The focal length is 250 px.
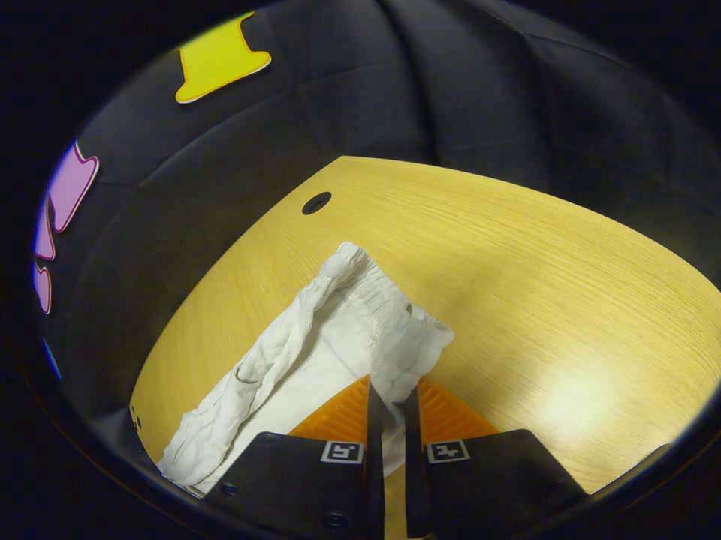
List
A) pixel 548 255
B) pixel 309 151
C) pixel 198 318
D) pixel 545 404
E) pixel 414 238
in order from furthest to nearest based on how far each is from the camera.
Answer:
pixel 309 151, pixel 198 318, pixel 414 238, pixel 548 255, pixel 545 404

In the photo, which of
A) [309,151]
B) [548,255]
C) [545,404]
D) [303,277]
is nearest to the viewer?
[545,404]

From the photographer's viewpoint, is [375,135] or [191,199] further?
[375,135]

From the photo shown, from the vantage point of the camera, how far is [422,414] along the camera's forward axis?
0.286ft

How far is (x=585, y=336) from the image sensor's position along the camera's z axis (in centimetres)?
9.3

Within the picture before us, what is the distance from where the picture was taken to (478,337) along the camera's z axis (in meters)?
0.133

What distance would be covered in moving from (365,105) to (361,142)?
10.5 cm

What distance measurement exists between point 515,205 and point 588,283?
107 millimetres

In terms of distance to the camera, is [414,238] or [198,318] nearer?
[414,238]

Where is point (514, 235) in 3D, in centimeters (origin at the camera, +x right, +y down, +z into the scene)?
(12.3, -3.2, 16.4)

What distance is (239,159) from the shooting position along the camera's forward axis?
1.237ft

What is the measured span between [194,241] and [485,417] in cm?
54.6

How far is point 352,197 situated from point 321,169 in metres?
0.256

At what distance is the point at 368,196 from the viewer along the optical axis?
11.70 inches

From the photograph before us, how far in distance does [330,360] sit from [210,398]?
17.1 cm

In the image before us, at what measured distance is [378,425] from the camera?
0.081 metres

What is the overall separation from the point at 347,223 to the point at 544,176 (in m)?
0.413

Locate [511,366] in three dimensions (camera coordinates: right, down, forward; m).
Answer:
(0.087, 0.064, 0.111)

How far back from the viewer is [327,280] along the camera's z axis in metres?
0.182

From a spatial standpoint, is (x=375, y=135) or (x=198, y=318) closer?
(x=198, y=318)

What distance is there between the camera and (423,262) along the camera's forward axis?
0.626ft

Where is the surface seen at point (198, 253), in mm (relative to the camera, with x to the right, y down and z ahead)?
(-348, -43, 432)

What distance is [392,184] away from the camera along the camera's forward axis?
0.949ft
